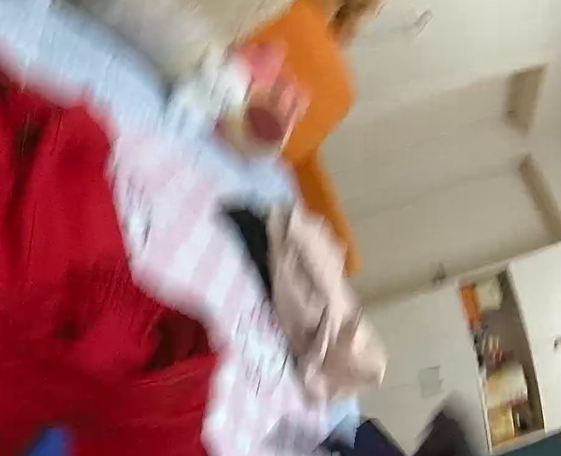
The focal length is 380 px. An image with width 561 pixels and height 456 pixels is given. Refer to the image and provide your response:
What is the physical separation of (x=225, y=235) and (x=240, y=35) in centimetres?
42.0

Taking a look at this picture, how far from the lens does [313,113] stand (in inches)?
46.94

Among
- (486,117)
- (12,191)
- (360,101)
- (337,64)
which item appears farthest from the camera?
(486,117)

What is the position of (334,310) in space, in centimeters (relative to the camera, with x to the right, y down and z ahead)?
(10.8, 15.7, 73.0)

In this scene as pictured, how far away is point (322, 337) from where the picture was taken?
2.191ft

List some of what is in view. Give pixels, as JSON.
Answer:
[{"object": "sweater", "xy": [28, 289]}]

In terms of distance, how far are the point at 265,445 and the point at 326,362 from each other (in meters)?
0.23

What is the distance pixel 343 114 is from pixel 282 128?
0.47 metres

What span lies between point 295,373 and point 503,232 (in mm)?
2451

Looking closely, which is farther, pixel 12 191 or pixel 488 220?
pixel 488 220

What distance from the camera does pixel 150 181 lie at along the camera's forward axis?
531 mm

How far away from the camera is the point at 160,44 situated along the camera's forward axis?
0.63 metres

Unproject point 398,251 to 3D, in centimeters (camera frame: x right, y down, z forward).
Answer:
(88.5, 13.8, 276.2)

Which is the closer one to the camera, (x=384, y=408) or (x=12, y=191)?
(x=12, y=191)

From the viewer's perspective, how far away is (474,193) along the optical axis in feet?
8.79

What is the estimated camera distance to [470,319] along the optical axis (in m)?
2.02

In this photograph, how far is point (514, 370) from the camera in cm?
189.1

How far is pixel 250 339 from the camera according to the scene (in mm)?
588
